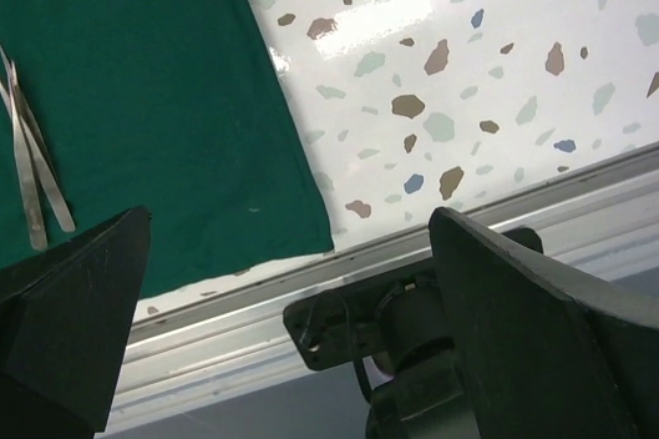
the tweezers horizontal offset from tool tip (mm):
left by 163
forward fingertip travel left to the tweezers (mm):
114
